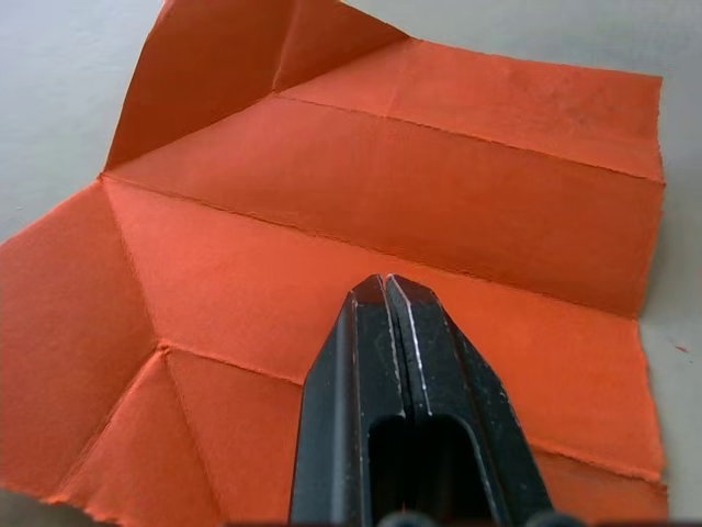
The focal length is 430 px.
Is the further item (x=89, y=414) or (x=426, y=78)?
(x=426, y=78)

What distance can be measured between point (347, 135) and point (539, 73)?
6.5 cm

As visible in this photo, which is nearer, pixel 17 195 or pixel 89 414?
pixel 89 414

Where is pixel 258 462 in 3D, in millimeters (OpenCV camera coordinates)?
(-18, 38, 81)

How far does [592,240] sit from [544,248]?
1.2cm

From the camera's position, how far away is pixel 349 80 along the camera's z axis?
0.13m

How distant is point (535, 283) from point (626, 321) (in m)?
0.02

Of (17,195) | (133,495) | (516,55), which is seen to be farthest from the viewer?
(516,55)

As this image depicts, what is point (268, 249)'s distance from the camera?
11.2 centimetres

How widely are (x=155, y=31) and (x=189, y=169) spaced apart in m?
0.04

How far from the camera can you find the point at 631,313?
0.10 metres

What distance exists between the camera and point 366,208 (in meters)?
0.12

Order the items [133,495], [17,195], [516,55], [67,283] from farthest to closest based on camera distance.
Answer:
[516,55], [17,195], [67,283], [133,495]

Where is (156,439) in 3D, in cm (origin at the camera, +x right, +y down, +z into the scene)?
(-3.7, 3.4, 8.1)

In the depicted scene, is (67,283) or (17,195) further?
(17,195)

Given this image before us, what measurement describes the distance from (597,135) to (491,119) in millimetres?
29

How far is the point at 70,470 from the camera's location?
7.4cm

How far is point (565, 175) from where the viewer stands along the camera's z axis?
11.3 cm

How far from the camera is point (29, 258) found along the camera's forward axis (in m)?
0.10

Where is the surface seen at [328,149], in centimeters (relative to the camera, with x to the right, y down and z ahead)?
(-0.7, -3.2, 12.3)

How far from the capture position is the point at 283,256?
0.364 feet

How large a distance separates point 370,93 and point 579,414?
0.10m

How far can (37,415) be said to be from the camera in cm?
7.8
